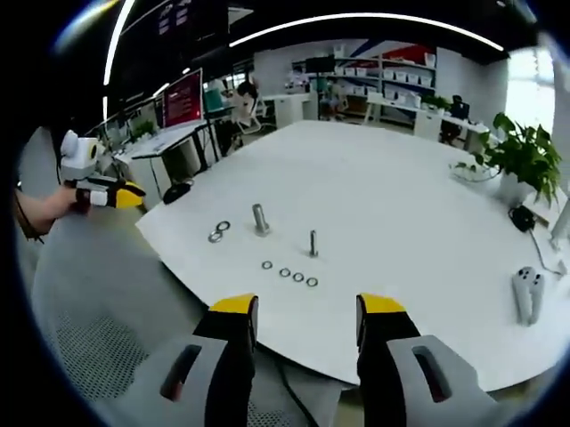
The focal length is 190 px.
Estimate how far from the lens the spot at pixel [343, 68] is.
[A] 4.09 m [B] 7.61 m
[A] 4.09 m
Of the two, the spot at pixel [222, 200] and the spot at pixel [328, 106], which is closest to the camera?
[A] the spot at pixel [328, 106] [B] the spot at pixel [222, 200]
[B] the spot at pixel [222, 200]
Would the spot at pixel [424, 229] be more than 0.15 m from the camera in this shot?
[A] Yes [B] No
[A] Yes
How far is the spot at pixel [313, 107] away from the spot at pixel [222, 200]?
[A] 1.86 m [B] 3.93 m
[B] 3.93 m
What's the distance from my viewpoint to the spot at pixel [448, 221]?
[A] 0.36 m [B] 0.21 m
[A] 0.36 m
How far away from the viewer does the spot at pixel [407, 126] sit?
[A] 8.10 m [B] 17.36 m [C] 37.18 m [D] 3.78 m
[D] 3.78 m
